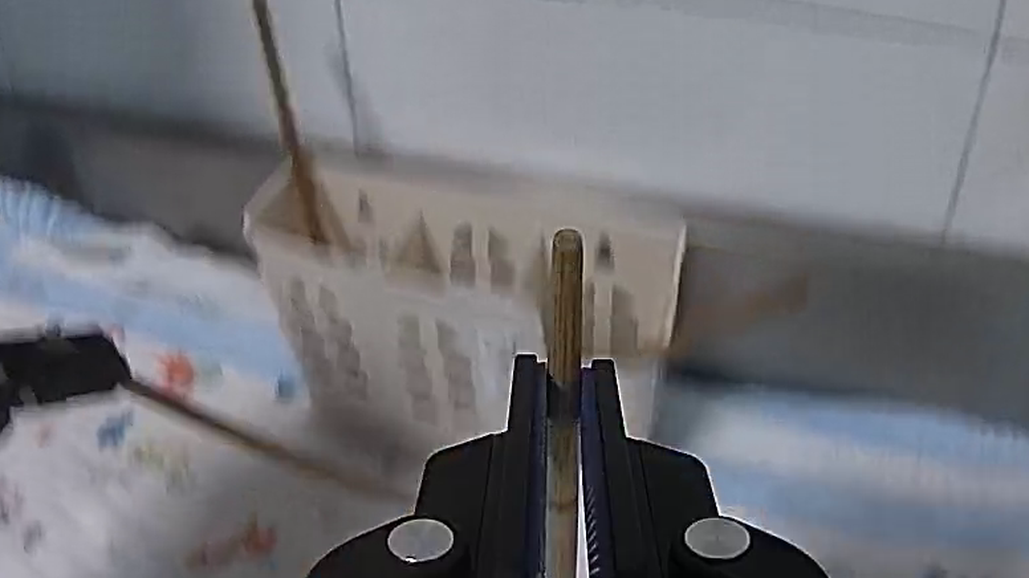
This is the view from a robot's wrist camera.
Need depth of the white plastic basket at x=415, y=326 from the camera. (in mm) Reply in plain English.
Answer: 346mm from the camera.
